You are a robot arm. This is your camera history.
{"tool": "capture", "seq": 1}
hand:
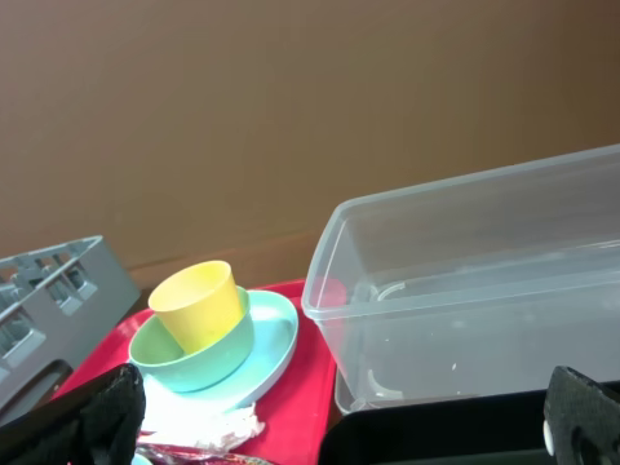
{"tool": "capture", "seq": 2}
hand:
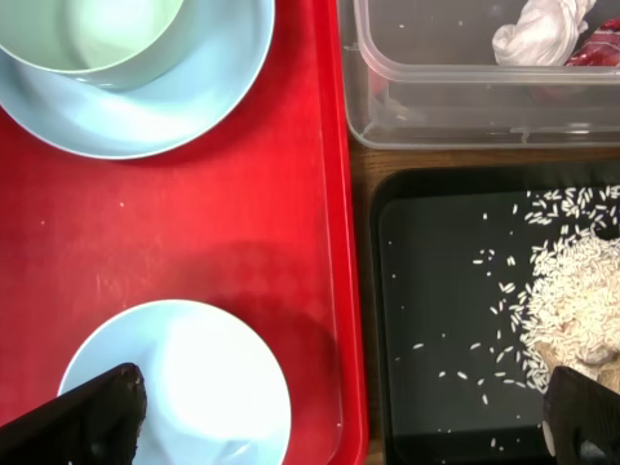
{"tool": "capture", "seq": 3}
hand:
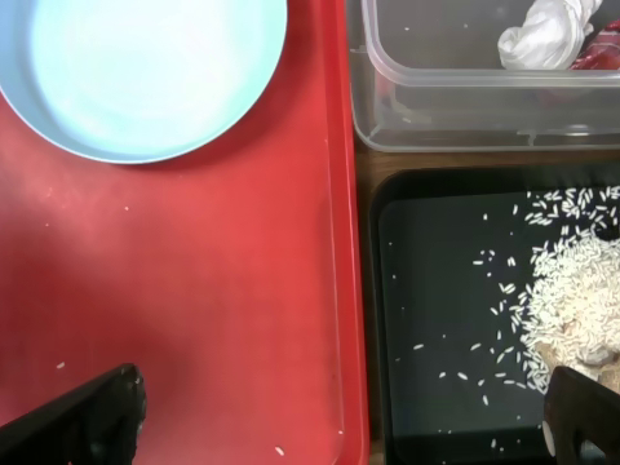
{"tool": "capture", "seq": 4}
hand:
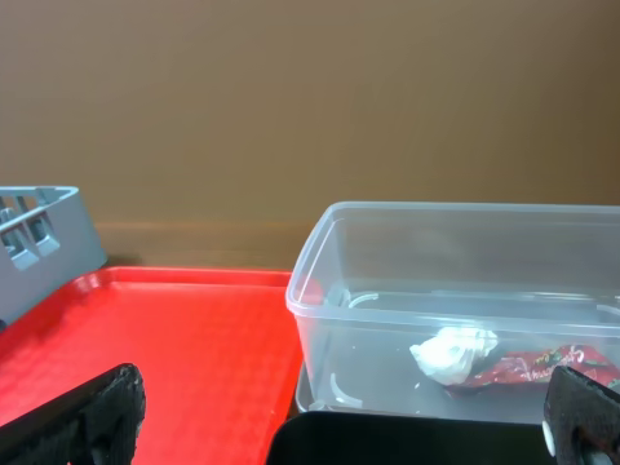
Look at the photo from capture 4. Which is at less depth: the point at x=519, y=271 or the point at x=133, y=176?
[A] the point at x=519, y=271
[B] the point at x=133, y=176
[A] the point at x=519, y=271
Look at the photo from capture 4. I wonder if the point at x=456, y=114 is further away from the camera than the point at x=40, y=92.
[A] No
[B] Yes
[A] No
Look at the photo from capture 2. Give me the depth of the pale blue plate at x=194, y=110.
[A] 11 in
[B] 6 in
[A] 11 in
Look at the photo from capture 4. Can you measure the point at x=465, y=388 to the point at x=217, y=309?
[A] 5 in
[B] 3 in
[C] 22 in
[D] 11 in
[D] 11 in
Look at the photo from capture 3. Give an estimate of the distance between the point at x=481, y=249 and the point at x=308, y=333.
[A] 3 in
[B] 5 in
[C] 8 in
[B] 5 in
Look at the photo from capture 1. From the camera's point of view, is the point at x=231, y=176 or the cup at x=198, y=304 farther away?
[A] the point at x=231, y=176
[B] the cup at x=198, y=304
[A] the point at x=231, y=176
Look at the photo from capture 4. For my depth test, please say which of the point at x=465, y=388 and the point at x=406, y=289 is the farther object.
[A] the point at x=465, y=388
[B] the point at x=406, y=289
[B] the point at x=406, y=289
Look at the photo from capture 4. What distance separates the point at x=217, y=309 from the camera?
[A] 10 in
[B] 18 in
[B] 18 in
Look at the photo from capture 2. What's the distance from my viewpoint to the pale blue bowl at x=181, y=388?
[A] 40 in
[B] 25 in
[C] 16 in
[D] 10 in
[D] 10 in
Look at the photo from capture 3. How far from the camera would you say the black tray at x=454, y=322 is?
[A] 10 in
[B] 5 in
[A] 10 in
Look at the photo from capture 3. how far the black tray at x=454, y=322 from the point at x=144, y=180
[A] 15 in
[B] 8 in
[B] 8 in
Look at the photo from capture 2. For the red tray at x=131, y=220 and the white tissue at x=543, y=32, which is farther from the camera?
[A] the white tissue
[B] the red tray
[B] the red tray
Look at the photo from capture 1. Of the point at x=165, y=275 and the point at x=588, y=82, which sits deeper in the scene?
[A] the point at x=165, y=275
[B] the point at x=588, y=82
[A] the point at x=165, y=275
